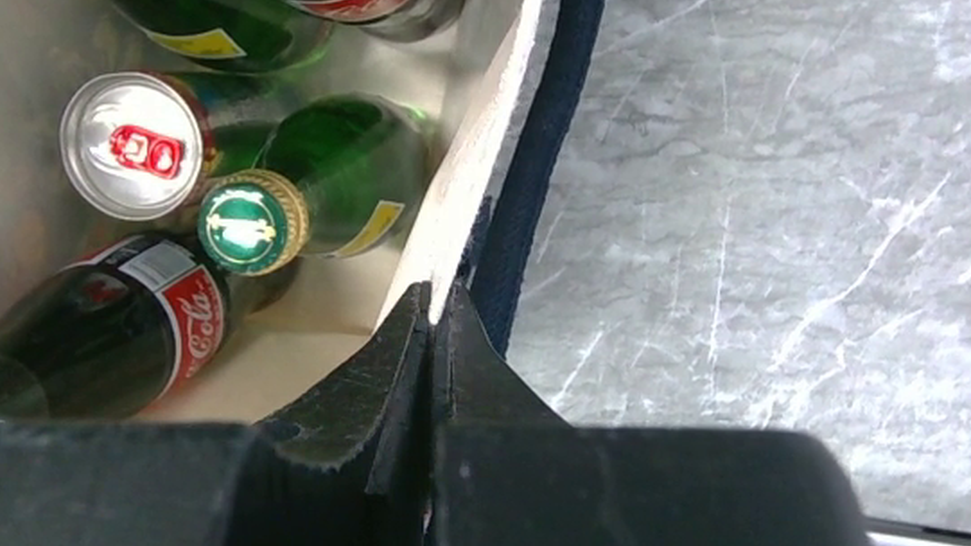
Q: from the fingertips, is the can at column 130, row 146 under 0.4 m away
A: yes
